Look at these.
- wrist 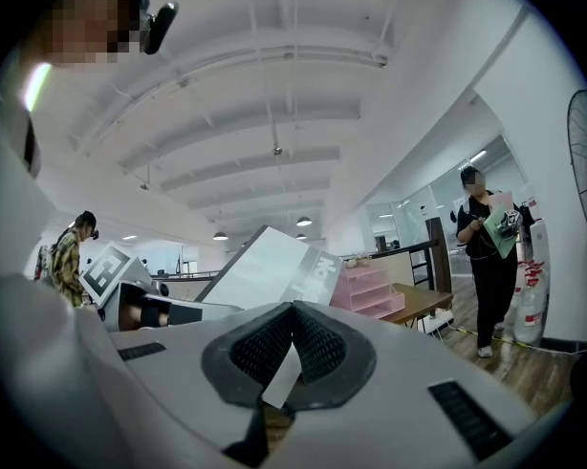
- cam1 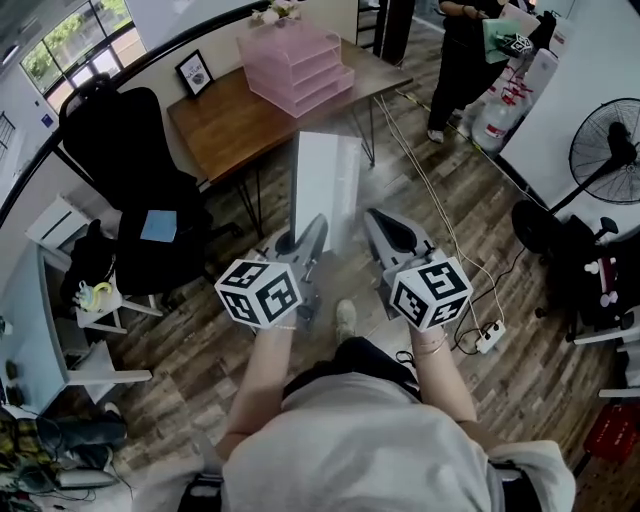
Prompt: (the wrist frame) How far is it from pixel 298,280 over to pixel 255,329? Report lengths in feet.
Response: Roughly 0.4 ft

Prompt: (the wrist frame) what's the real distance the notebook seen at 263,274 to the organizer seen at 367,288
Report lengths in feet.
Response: Roughly 2.1 ft

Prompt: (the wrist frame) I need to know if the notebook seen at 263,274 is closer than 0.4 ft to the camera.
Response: No

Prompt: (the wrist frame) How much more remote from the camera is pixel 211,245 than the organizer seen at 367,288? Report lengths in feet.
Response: Roughly 16.6 ft

